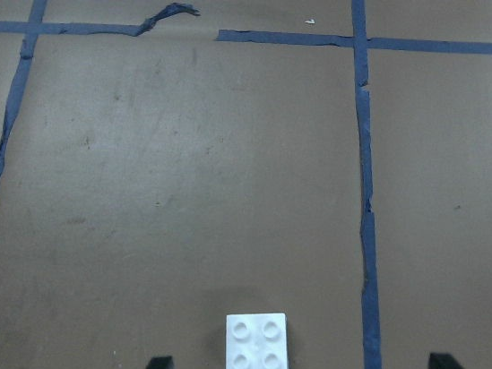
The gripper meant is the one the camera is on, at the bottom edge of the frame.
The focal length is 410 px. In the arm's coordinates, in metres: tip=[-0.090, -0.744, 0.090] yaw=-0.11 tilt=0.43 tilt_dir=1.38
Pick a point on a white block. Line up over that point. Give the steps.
White block: at (257, 351)
Where the gripper would land: (288, 365)
Offset right in the picture ≈ -0.016 m
Offset up in the picture ≈ 0.006 m
Picture right, in the arm's axes = (cos(yaw), sin(yaw)) = (cos(-0.11), sin(-0.11)) = (0.994, -0.110)
Picture up, in the arm's axes = (-sin(yaw), cos(yaw)) = (0.110, 0.994)
Move = offset right × picture right + offset up × picture up = -0.016 × (0.994, -0.110) + 0.006 × (0.110, 0.994) = (-0.015, 0.008) m
Target = tip + move = (-0.090, -0.744) + (-0.015, 0.008) = (-0.105, -0.736) m
Distance to move = √((-0.015)² + 0.008²) = 0.017 m
Lined up before moving (within 0.02 m)? 0.017 < 0.02, so yes
